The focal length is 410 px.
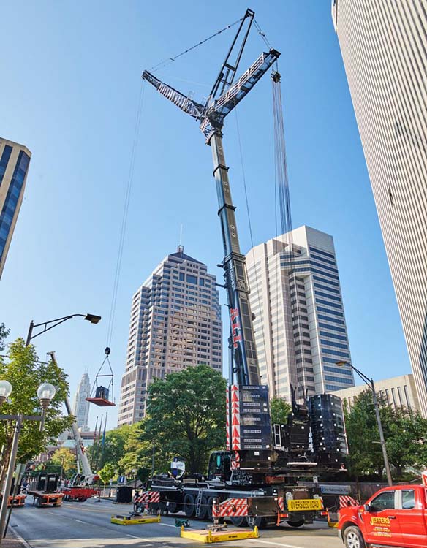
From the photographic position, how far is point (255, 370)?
2119 centimetres

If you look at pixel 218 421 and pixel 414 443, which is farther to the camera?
pixel 218 421

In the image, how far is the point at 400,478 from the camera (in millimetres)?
36938

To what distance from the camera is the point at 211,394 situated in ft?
151

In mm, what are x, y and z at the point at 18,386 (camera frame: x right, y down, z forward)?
(-9385, 5406, 19594)

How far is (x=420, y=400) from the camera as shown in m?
44.6

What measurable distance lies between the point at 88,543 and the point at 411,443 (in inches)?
1235

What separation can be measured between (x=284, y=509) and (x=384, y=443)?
10.9 m

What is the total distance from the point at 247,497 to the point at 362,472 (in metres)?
28.3

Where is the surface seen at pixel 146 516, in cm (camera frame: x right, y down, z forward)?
(-346, 1253, 2103)

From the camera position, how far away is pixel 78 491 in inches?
1668

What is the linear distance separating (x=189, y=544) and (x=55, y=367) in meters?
13.4

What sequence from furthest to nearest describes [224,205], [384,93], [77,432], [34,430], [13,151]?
1. [13,151]
2. [77,432]
3. [384,93]
4. [224,205]
5. [34,430]

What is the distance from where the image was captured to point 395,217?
140 feet

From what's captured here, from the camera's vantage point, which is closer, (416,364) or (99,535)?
(99,535)

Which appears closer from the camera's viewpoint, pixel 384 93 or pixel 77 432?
pixel 384 93

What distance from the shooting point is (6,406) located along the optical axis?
18.5m

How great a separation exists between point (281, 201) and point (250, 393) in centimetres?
1750

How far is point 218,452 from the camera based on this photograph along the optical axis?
2066 centimetres

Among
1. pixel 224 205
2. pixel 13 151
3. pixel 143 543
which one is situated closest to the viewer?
pixel 143 543

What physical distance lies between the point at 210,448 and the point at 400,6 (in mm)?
45927

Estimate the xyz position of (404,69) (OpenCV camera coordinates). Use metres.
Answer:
(16.67, -17.88, 35.47)

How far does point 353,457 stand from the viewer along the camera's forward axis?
36.8 m
